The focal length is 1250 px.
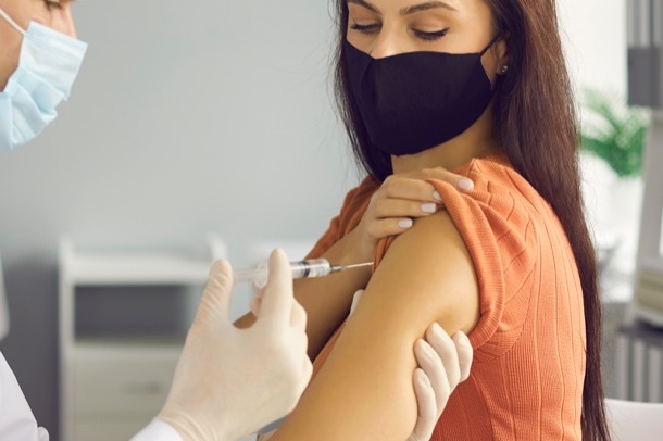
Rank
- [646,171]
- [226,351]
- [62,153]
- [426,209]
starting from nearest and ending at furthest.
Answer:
1. [226,351]
2. [426,209]
3. [646,171]
4. [62,153]

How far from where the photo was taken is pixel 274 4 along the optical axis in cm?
422

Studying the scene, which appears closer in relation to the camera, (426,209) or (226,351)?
(226,351)

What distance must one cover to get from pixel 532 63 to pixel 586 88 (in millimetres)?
2647

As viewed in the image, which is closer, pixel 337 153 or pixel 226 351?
pixel 226 351

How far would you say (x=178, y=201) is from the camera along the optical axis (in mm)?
4224

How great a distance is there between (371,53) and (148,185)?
2.89 m

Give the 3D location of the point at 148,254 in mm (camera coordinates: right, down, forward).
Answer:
(-619, 116, 4192)

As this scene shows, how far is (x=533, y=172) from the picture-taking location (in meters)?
1.36

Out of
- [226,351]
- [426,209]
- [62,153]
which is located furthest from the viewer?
[62,153]

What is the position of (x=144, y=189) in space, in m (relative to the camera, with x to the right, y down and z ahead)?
(-0.64, -0.10, 4.20)

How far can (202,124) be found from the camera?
13.8 feet

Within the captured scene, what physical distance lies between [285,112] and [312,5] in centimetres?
38

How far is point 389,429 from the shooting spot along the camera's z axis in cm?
116

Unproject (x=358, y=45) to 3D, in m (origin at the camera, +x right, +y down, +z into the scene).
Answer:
(0.03, -0.20, 1.42)

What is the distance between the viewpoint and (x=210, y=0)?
4191 mm

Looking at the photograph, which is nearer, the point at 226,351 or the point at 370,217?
the point at 226,351

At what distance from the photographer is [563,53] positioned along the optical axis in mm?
1397

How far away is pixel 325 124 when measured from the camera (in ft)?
14.0

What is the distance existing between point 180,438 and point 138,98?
3240 millimetres

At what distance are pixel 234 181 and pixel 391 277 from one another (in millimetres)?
3067

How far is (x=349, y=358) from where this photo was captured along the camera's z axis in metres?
1.19

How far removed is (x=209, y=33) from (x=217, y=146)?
1.27ft
